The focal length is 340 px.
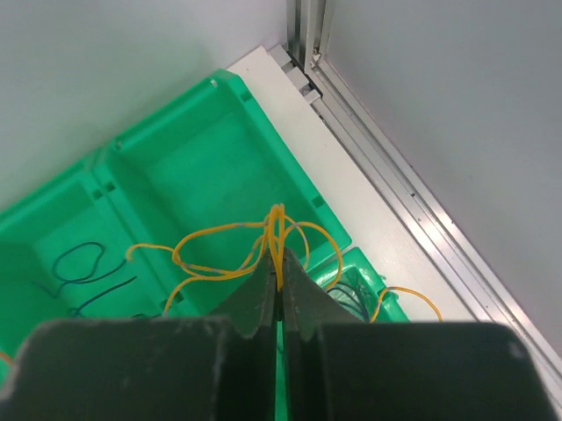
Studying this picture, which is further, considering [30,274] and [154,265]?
[30,274]

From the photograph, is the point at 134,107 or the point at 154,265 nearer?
the point at 154,265

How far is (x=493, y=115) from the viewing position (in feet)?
0.675

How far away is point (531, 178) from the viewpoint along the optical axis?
21.0 cm

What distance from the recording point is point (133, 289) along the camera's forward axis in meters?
0.291

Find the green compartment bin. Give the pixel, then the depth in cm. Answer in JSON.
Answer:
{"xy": [176, 167], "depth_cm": 30.6}

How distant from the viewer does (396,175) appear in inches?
13.01

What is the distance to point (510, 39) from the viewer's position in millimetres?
167

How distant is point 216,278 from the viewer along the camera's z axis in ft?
0.889

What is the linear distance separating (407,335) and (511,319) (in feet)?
1.145

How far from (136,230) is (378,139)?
23.5 centimetres

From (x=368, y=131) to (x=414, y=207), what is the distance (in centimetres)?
8.6

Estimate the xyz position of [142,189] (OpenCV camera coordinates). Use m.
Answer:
(-0.112, -0.020, 0.274)

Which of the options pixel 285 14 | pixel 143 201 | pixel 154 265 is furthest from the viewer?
pixel 285 14

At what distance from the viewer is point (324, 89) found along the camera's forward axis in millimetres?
341

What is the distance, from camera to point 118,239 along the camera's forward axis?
0.733 ft

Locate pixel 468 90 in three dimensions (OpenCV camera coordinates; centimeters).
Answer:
(11.6, -7.7, 21.0)

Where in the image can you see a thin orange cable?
(216,230)

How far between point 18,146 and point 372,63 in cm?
27.4
